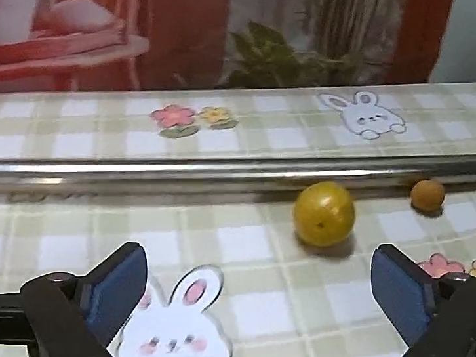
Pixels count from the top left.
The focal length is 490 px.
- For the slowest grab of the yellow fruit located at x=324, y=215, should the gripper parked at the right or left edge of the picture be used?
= left
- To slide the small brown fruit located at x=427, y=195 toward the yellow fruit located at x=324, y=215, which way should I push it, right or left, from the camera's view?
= left
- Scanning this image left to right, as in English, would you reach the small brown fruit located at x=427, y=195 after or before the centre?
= after
